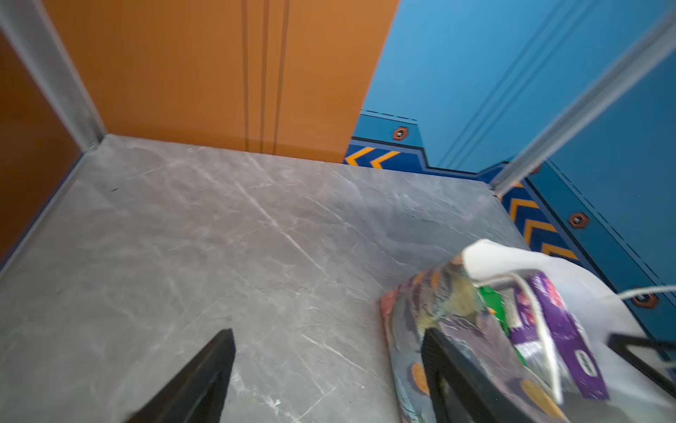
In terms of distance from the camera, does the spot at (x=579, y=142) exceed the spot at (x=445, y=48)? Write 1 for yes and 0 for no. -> 1
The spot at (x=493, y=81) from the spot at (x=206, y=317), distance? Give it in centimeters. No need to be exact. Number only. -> 78
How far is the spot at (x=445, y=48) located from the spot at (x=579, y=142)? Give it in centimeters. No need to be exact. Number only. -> 49
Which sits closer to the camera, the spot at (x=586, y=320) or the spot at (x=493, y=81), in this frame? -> spot at (x=586, y=320)
